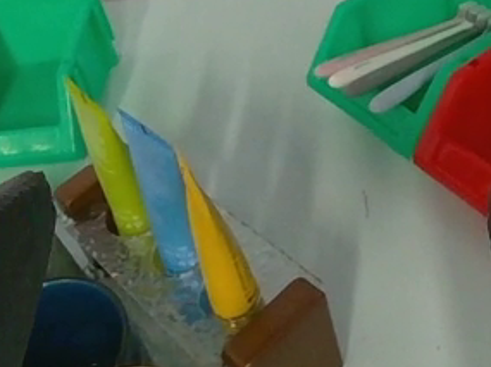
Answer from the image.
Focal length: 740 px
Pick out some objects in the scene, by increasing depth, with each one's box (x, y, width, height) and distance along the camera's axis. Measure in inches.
- brown wooden block: [55, 165, 54, 57], 18.1 in
- cutlery handle: [369, 55, 79, 59], 20.1 in
- cutlery handle: [329, 24, 152, 72], 21.1 in

